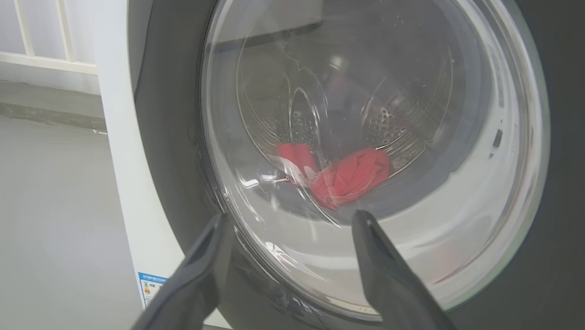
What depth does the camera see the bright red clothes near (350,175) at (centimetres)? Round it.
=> 44
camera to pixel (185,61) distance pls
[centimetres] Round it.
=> 32
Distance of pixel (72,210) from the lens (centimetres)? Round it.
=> 82
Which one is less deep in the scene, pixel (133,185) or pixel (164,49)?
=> pixel (164,49)
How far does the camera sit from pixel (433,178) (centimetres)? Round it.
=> 38
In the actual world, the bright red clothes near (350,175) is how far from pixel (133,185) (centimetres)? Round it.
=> 31
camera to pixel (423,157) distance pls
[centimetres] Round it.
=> 39
